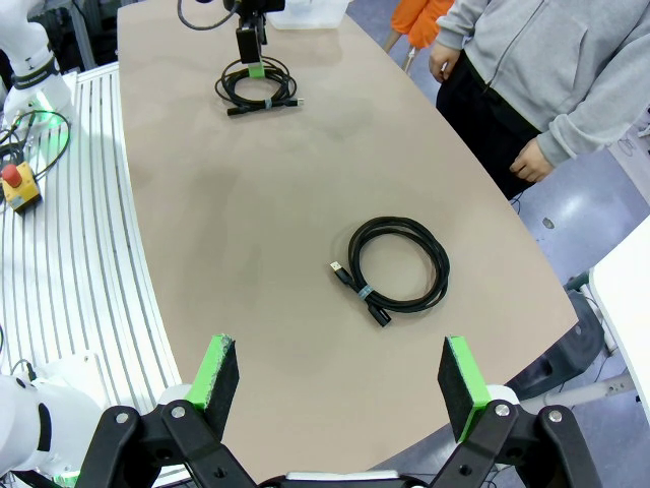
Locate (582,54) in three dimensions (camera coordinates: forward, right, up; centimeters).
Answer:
(54.3, 52.6, 40.8)

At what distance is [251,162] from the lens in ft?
1.837

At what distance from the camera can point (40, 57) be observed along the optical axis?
583mm

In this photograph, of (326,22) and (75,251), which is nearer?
(75,251)

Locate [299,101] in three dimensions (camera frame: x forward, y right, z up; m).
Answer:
(0.628, -0.050, 0.275)

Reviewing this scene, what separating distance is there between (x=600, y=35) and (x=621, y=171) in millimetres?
2687

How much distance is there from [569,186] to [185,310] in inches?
96.94

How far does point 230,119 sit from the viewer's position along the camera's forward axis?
1.960ft

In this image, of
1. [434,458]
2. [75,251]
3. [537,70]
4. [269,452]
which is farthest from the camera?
[434,458]

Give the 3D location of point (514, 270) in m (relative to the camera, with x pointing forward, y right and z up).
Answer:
(0.547, 0.306, -0.029)

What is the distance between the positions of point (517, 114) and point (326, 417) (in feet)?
2.533

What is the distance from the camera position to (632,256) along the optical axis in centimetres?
64.3

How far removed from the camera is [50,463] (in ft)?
1.047

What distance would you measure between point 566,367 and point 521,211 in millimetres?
1081

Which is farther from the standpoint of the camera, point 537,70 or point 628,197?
point 628,197

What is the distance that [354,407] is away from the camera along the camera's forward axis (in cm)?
41.7

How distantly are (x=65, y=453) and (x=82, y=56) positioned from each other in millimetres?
1997

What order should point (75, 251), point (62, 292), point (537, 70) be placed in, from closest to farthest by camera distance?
point (62, 292), point (75, 251), point (537, 70)

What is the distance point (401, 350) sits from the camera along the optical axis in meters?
0.459

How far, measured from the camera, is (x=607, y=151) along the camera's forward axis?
7.941ft

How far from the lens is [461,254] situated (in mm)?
544

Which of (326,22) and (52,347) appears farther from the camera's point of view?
(326,22)

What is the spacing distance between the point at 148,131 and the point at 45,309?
0.377 metres
